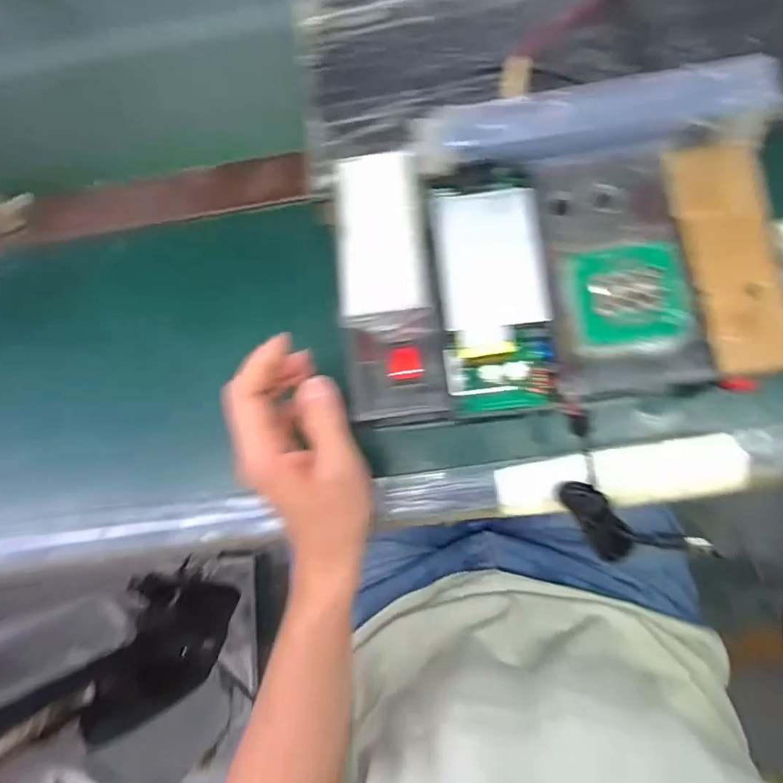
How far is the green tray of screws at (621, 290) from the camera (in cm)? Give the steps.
Edge pixels: (566, 298), (692, 298)
Actual size ≈ 8.5 cm
Apparent size = 692 − 566 = 126 px
Focal length ≈ 520 px
Distance = focal length × actual size / apparent size = 520 × 8.5 / 126 = 35.1 cm
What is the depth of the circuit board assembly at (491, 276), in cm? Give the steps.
Edge pixels: (480, 167), (505, 412)
Actual size ≈ 16.3 cm
Apparent size = √((505 − 480)² + (412 − 167)²) = 246 px
Distance = focal length × actual size / apparent size = 520 × 16.3 / 246 = 34.5 cm
